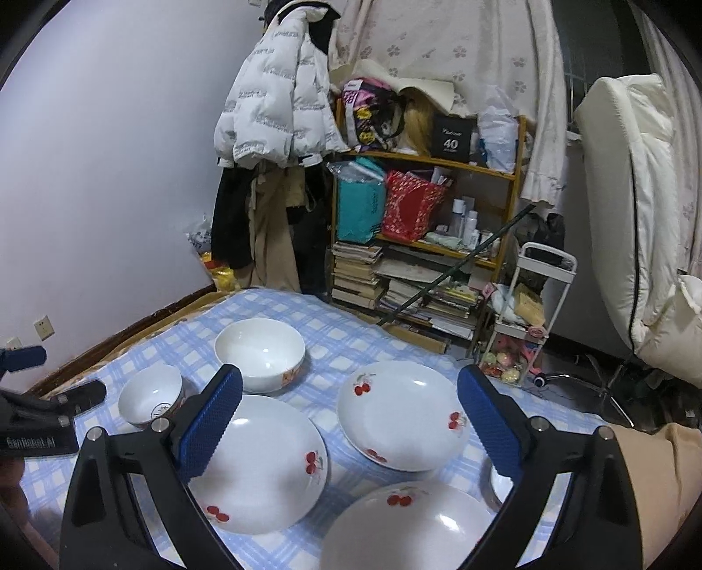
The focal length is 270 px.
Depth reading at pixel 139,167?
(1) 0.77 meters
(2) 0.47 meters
1

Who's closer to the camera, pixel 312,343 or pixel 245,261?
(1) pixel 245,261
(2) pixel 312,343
2

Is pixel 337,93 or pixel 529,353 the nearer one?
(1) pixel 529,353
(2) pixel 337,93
2

